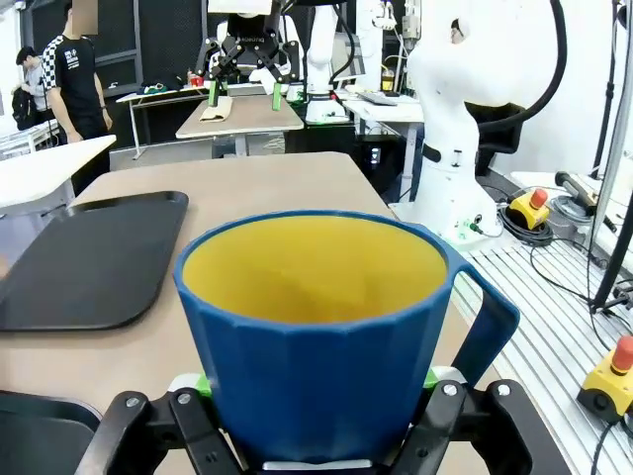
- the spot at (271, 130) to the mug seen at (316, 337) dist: 63.6 inches.
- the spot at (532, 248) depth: 28.1 inches.
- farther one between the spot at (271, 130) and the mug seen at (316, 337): The spot at (271, 130).
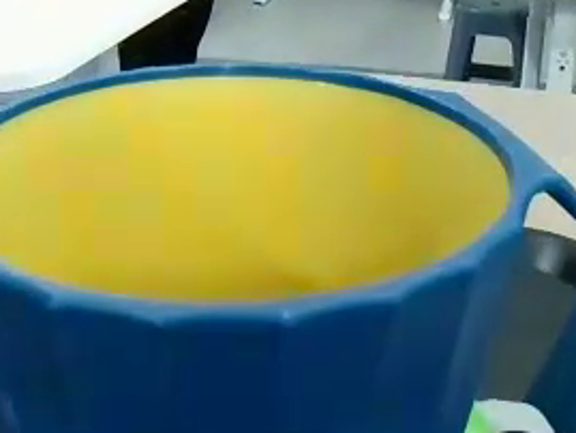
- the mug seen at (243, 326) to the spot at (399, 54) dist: 128.3 inches.
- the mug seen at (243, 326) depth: 2.6 inches.
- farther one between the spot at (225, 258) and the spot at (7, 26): The spot at (7, 26).
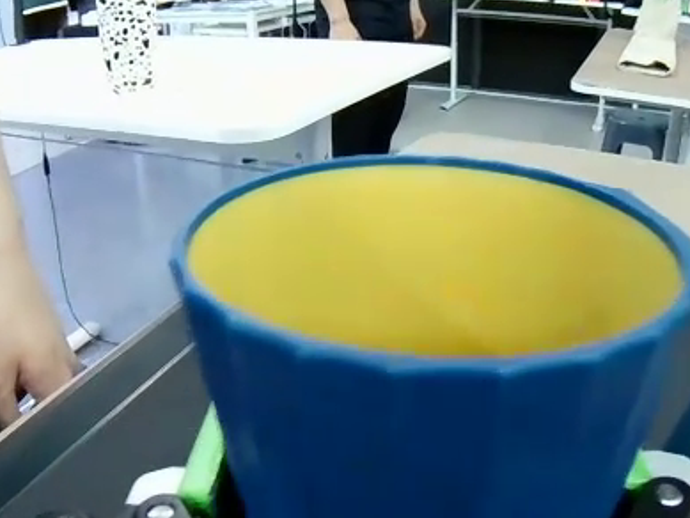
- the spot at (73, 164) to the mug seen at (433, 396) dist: 139.0 inches.
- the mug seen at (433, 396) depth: 2.6 inches.
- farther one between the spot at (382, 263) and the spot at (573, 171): The spot at (573, 171).
